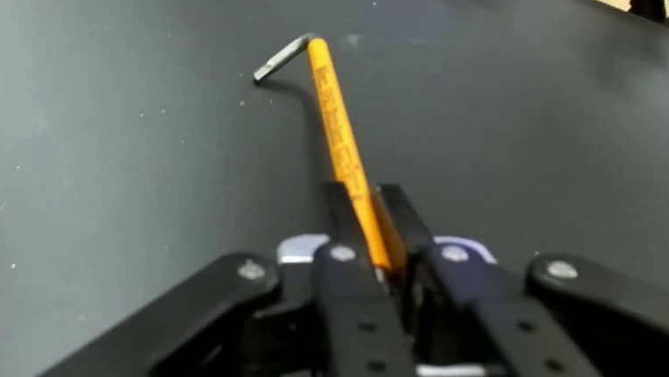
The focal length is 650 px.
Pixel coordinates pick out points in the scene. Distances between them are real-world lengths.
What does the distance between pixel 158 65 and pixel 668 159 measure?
232 millimetres

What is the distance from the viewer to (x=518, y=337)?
10.0 centimetres

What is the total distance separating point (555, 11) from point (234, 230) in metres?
0.235

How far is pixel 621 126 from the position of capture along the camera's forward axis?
32.2 centimetres

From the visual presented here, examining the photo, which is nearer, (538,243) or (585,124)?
(538,243)

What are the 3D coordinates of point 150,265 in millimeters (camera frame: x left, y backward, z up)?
(61, -211, -26)

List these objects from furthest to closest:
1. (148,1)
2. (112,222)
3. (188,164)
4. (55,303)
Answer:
(148,1) → (188,164) → (112,222) → (55,303)

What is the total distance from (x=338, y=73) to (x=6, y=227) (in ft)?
0.508

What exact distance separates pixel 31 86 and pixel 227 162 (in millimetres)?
83

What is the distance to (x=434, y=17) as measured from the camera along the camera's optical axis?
33.5cm

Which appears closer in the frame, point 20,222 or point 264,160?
point 20,222

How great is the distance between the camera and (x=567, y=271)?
127mm

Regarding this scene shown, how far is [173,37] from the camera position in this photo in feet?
0.906

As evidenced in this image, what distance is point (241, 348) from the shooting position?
120mm

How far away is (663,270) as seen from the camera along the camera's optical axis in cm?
27.4

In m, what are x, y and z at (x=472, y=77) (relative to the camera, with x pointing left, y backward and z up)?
(-0.064, -0.314, 0.053)

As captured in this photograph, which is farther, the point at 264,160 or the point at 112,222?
the point at 264,160

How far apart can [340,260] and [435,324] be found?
2.3 cm

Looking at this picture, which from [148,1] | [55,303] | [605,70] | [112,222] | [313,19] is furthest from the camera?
[605,70]

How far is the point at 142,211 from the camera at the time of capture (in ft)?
0.728

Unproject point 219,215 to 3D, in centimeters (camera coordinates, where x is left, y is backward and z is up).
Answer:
(4.1, -23.0, -1.0)

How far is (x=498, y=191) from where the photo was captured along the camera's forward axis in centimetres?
27.6

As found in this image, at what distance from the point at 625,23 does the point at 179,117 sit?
0.260m
